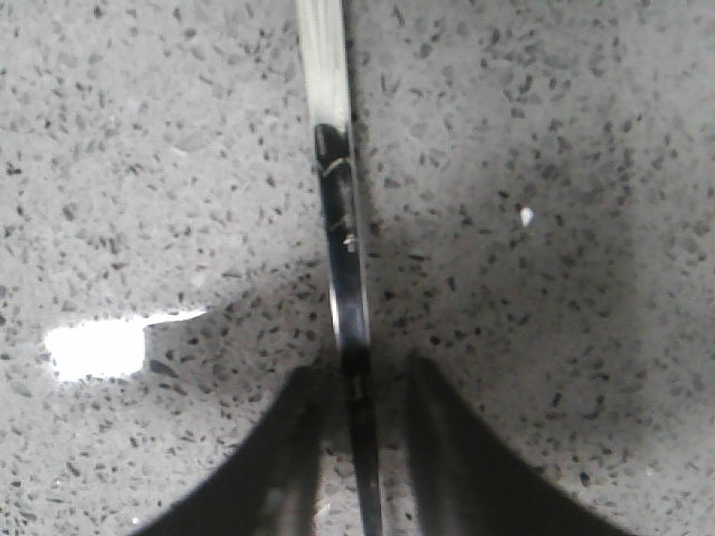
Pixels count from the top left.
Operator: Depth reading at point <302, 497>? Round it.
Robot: around 10 cm
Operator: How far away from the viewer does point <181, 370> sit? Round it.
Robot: around 12 cm
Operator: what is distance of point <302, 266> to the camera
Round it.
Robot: around 12 cm
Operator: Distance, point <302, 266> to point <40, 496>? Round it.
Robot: around 8 cm
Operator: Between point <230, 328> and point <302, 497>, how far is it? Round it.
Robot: around 4 cm
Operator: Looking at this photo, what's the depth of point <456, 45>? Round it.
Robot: around 11 cm
